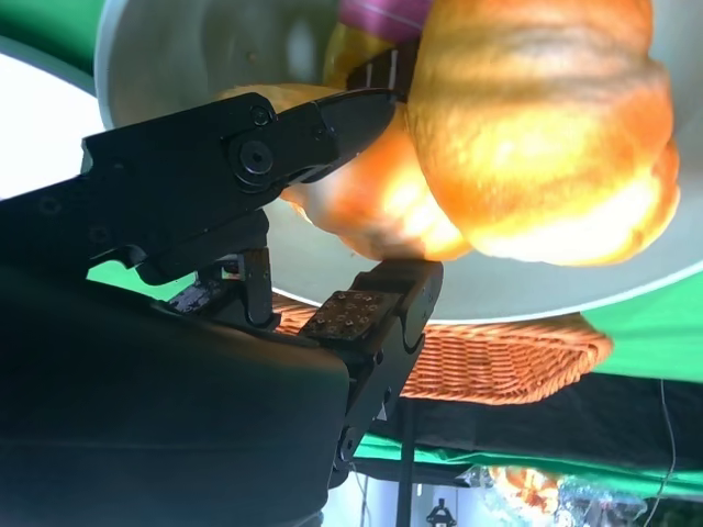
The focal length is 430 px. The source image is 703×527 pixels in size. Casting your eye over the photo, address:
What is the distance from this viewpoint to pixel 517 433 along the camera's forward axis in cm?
80.3

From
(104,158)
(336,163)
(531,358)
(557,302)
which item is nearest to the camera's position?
(104,158)

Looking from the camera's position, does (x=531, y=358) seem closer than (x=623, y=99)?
No

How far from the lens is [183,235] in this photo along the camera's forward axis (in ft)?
0.242

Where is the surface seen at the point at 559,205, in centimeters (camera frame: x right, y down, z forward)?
(4.9, -1.4, 10.4)

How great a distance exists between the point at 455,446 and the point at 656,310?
527 mm

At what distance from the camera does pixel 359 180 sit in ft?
0.393

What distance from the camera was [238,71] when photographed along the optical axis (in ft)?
0.573

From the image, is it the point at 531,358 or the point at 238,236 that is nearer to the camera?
the point at 238,236

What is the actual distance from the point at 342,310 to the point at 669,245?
134 mm

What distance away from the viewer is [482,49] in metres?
0.103

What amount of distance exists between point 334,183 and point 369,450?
88.3cm

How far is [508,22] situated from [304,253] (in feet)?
0.415

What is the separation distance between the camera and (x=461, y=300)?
219 mm

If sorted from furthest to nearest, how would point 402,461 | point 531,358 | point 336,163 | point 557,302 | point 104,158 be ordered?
point 402,461 > point 531,358 > point 557,302 > point 336,163 > point 104,158

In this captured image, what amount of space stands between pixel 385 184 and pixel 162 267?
0.218ft

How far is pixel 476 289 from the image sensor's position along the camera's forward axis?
21.9 centimetres

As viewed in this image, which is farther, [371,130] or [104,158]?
[371,130]

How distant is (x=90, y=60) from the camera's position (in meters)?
0.206

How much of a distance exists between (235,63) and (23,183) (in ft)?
0.679

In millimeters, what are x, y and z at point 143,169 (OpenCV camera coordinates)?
(-35, -15, 70)

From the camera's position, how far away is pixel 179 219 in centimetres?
7.3

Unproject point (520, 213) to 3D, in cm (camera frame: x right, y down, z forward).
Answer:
(3.8, -1.2, 10.0)
